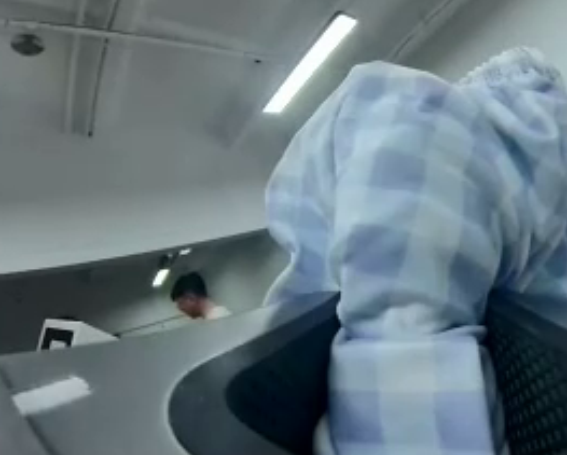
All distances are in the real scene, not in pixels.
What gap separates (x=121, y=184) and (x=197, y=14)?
5.793ft

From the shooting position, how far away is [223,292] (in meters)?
8.238

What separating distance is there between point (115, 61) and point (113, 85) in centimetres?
28.2

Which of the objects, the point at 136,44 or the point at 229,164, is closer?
the point at 136,44

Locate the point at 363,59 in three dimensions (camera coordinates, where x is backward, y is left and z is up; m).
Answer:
(-3.161, -0.778, 1.804)

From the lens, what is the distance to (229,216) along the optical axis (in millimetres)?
3765

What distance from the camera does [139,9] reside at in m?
2.083

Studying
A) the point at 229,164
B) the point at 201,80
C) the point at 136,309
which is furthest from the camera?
the point at 136,309

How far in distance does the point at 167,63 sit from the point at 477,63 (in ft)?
9.767

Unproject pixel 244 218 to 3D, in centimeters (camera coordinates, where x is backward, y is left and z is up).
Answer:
(-383.8, 42.6, 9.1)

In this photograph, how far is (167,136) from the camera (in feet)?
12.177

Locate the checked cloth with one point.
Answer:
[417,279]

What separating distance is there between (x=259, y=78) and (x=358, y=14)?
125.5 centimetres

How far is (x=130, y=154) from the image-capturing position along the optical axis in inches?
136.00

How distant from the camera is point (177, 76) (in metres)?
3.004

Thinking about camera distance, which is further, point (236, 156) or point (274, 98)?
point (236, 156)

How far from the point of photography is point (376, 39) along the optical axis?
2943 mm

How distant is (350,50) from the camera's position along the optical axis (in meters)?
3.045
